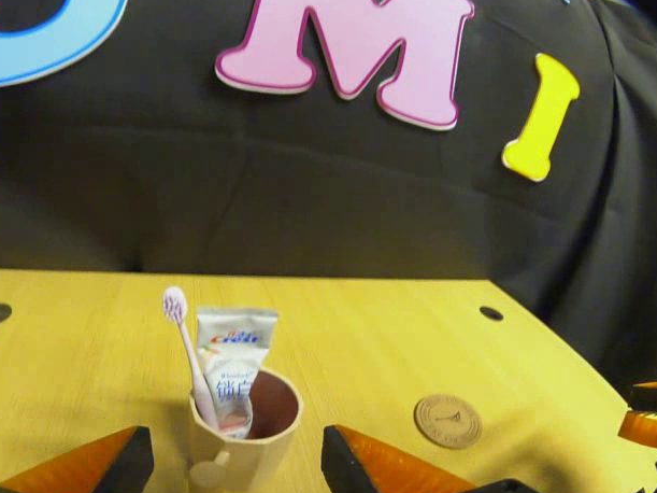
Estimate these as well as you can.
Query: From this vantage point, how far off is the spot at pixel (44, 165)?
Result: 0.299 meters
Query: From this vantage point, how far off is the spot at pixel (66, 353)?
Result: 0.268 meters
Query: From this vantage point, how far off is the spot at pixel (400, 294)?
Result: 0.593 meters
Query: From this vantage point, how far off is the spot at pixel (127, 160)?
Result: 0.345 meters
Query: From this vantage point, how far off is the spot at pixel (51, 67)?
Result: 0.235 meters
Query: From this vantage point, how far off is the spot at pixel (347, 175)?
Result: 0.462 meters
